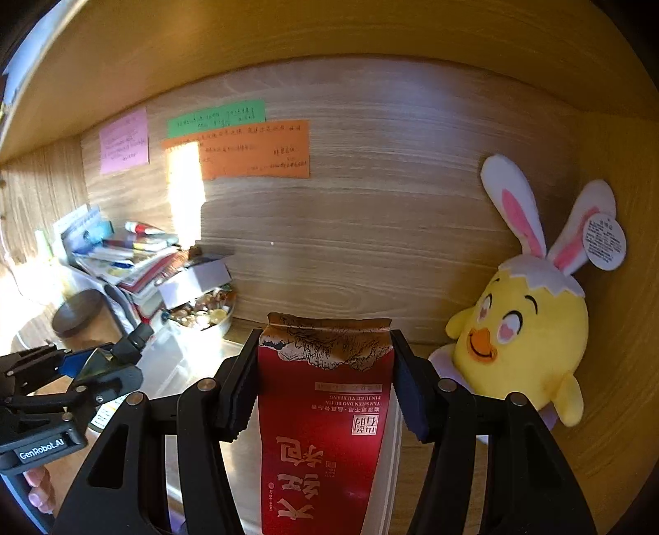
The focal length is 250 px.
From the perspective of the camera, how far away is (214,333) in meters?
0.290

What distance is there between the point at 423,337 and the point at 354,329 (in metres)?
0.267

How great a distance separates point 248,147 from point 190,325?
21.9cm

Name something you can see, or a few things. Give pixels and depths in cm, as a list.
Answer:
- yellow plush chick (523, 342): 15.1 cm
- red packet (325, 424): 8.8 cm

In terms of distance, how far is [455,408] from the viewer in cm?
6.0

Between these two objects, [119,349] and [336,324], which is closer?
[336,324]

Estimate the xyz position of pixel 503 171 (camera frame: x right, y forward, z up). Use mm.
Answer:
(170, 184, 96)

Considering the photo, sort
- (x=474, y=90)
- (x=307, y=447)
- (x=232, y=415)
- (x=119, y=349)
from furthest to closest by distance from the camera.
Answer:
1. (x=474, y=90)
2. (x=119, y=349)
3. (x=307, y=447)
4. (x=232, y=415)

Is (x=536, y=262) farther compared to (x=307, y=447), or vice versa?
(x=536, y=262)

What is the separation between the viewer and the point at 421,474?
17.4 centimetres

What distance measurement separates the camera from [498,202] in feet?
0.672

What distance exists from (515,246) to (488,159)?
0.111 meters

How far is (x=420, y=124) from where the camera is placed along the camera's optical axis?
205 mm

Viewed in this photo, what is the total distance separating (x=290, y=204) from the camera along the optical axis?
27.6cm

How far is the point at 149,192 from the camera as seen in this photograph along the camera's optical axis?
302mm

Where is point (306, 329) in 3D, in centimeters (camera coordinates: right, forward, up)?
(-0.8, 10.1, -2.3)

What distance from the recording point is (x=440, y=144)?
209 millimetres

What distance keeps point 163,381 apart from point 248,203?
23.5cm
